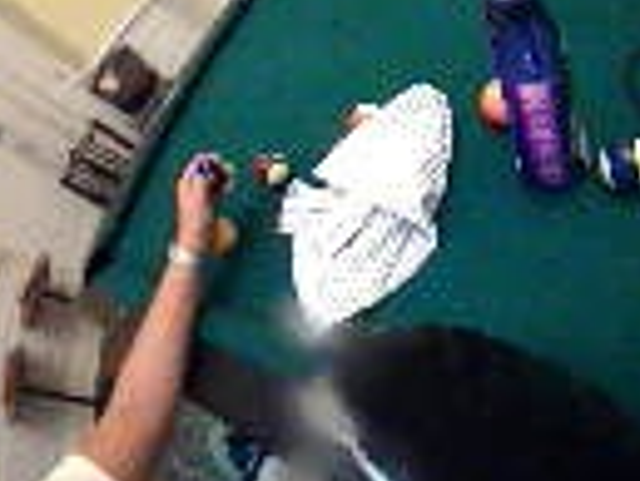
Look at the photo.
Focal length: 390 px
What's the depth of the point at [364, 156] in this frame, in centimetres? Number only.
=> 50.7
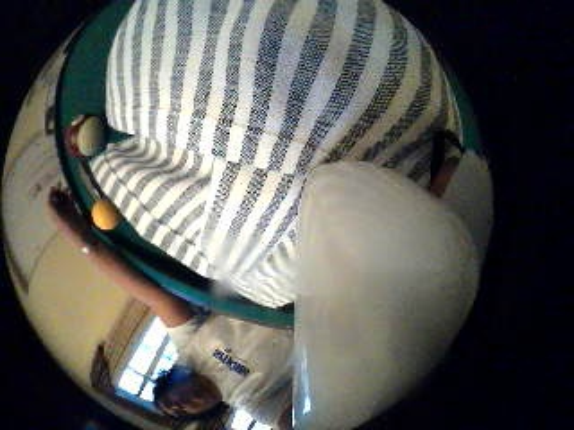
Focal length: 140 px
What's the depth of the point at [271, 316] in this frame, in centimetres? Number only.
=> 15.5
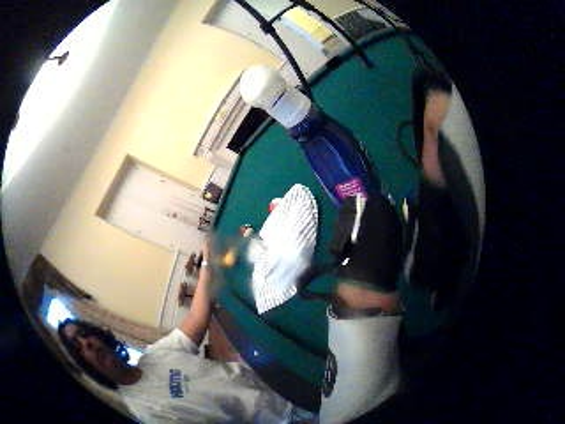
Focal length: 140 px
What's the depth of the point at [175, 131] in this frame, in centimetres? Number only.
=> 255.1
